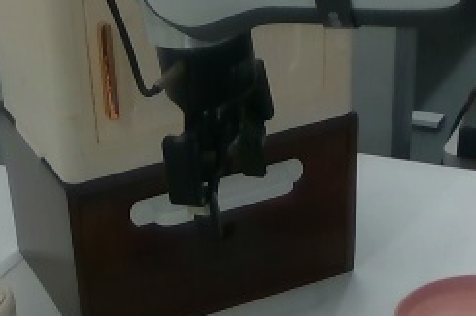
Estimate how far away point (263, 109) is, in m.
1.021
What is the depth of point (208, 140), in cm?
94.2
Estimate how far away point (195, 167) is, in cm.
92.3
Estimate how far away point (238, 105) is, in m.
0.964
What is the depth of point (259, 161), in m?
1.035
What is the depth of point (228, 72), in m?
0.908
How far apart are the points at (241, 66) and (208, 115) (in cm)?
4.6
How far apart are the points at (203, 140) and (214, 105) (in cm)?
2.9
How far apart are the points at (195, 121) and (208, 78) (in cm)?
4.1
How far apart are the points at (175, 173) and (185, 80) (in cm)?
7.3
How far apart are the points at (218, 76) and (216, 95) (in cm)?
1.6
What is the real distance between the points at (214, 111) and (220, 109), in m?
0.010
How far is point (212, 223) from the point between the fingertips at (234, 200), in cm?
5.2
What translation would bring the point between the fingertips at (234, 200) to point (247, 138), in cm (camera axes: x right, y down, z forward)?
1.3, -5.4, 0.9
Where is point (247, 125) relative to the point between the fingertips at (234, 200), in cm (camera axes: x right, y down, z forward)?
1.0, -6.3, -2.0
